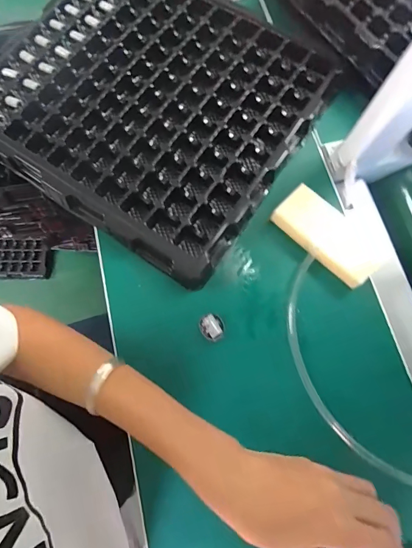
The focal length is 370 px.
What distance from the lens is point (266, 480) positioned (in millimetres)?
287

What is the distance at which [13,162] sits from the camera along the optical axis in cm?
42.1

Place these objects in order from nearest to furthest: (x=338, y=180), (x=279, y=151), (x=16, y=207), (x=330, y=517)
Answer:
(x=330, y=517) → (x=279, y=151) → (x=338, y=180) → (x=16, y=207)

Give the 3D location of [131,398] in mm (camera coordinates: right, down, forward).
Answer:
(-63, 100, 306)

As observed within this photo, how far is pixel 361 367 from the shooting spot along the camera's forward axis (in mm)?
419

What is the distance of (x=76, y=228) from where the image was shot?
2.159 feet

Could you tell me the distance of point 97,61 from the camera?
0.450 metres

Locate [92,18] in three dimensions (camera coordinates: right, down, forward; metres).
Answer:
(-0.157, -0.354, 0.468)

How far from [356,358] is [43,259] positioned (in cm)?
101.7

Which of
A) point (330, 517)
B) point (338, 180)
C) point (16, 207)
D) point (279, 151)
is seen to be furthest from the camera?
point (16, 207)

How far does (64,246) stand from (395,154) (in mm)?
893

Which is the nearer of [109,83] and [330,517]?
[330,517]

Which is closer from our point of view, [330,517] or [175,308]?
[330,517]

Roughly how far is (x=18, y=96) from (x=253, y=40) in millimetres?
313

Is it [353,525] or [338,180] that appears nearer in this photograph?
[353,525]

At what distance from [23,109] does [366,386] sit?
0.520 meters

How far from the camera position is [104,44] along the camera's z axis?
1.515ft

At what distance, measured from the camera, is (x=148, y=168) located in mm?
415

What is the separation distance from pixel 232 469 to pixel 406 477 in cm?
19.4

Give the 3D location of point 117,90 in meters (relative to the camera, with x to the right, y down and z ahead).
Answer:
(-0.116, -0.239, 0.446)

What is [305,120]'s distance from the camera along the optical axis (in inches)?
17.27

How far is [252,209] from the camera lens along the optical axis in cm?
42.2

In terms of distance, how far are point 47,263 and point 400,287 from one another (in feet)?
3.375
